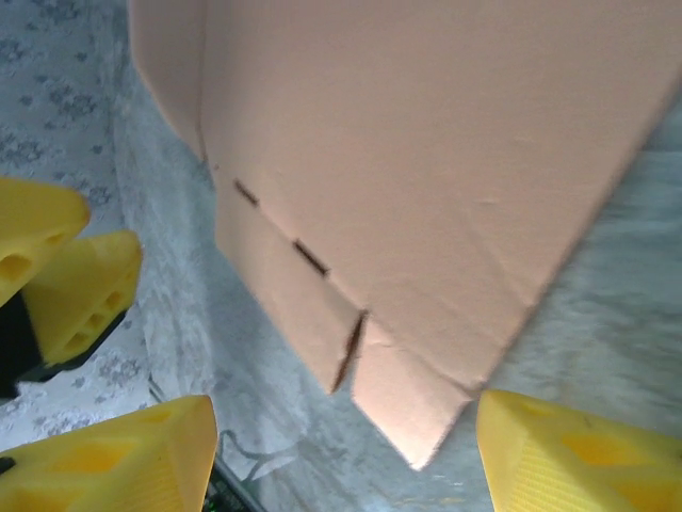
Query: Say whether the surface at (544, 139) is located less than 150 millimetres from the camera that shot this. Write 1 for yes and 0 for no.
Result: 1
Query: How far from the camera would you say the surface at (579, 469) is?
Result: 6.0 centimetres
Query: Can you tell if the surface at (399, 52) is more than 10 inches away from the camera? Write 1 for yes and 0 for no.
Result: 0
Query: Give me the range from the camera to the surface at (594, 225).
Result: 8.0 centimetres
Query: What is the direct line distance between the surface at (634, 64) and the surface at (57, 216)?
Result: 16.8 centimetres
